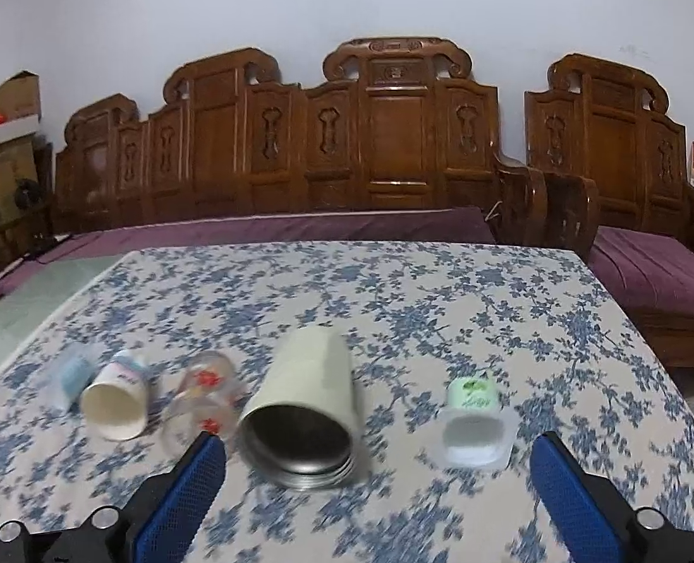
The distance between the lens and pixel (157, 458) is 30.7 cm.
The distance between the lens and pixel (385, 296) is 55.6 cm.
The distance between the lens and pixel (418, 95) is 125.6 cm.
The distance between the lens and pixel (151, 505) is 7.3 cm.
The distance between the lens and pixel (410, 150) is 130.5 cm.
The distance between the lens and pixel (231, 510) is 25.9 cm.
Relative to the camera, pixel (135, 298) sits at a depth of 62.0 cm.
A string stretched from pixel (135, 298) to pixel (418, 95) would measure 111.9 cm.
